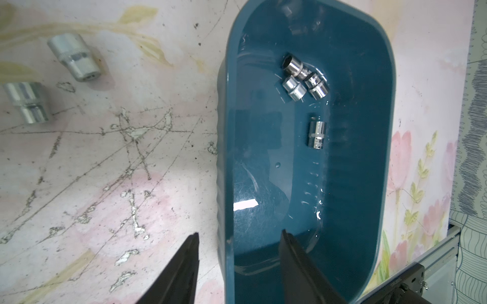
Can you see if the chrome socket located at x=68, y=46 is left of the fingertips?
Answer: yes
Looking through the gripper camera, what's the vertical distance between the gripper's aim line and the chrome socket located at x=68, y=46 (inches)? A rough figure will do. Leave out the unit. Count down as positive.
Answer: -4
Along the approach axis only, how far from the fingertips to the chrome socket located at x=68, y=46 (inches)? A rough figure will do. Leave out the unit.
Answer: 2
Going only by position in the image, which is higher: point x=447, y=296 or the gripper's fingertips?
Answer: the gripper's fingertips
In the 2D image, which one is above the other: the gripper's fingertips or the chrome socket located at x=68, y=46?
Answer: the chrome socket located at x=68, y=46
